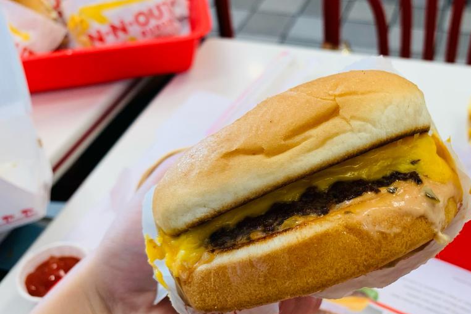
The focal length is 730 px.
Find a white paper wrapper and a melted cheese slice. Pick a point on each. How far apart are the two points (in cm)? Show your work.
White paper wrapper: pixel (335, 290), depth ≈ 25.9 cm
Melted cheese slice: pixel (349, 170), depth ≈ 24.8 cm
Difference across the image ≈ 4.2 cm
Depth difference = 25.9 − 24.8 = 1.1 cm
Distance = √(difference across the image² + depth difference²) = √(4.2² + 1.1²) = 4.3 cm
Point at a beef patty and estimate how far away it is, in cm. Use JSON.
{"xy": [303, 208], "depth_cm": 24.4}
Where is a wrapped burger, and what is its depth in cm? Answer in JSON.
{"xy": [306, 199], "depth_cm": 24.6}
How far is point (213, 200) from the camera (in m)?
0.239
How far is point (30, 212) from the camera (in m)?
0.365
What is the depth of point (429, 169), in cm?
24.8
